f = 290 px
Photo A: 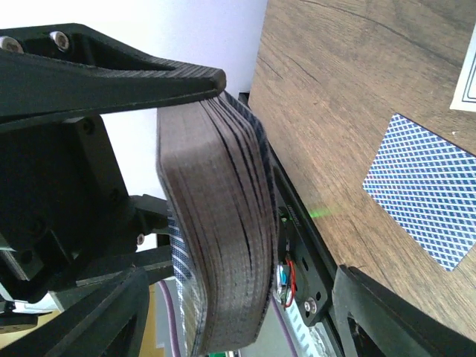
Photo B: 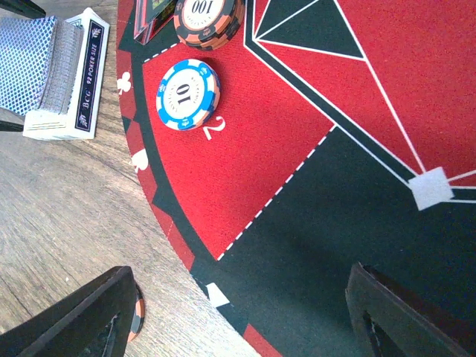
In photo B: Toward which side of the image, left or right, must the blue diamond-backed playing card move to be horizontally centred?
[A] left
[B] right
[B]
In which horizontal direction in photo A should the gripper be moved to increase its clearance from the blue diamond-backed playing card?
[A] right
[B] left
[B]
